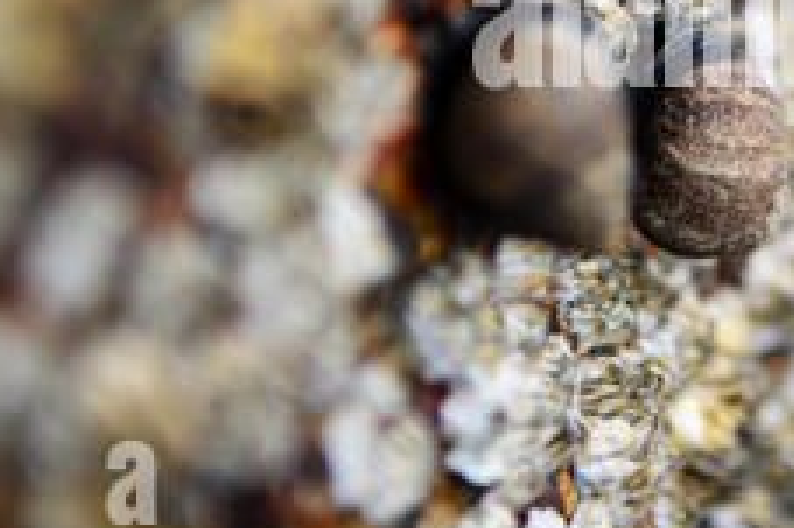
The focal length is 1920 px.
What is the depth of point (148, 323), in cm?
11.5
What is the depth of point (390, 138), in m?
0.127
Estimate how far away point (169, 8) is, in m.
0.117
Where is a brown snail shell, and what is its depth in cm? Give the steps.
Pixel: (540, 141)
Opposite edges: (505, 12), (575, 246)
Apparent size = sqrt((575 - 505)**2 + (246 - 12)**2) = 244 px
Physical size ~ 1.6 cm
Depth = focal length * physical size / apparent size = 1920 * 1.6 / 244 = 12.6 cm
